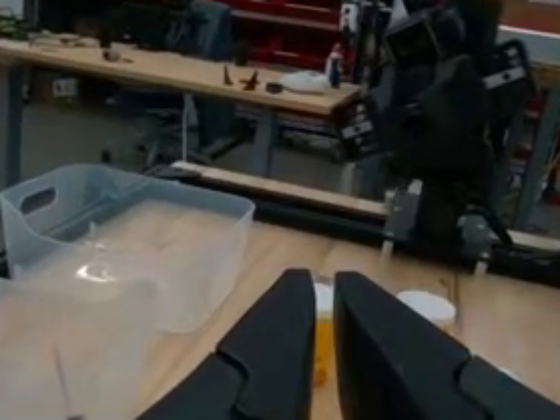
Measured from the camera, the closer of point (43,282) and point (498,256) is point (43,282).
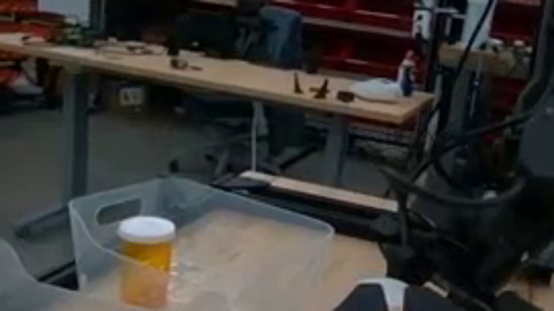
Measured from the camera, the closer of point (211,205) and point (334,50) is point (211,205).
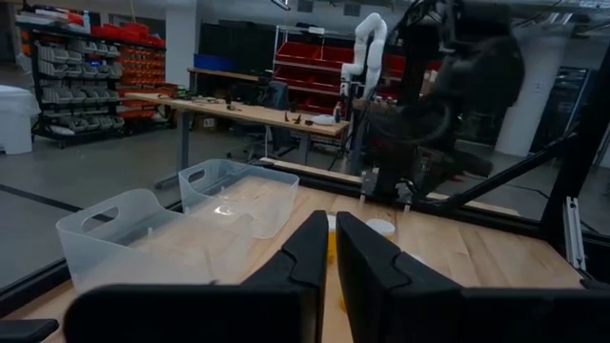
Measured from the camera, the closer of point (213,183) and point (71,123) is point (213,183).
